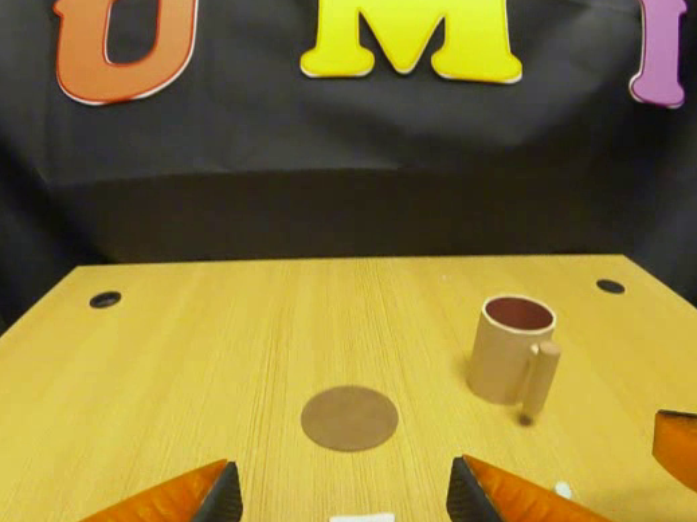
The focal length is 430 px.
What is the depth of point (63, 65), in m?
0.481
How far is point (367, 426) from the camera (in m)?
0.366
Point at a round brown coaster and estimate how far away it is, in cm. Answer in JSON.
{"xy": [348, 416], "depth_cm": 37.6}
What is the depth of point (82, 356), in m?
0.435
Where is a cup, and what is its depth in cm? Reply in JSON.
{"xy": [513, 348], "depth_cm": 35.9}
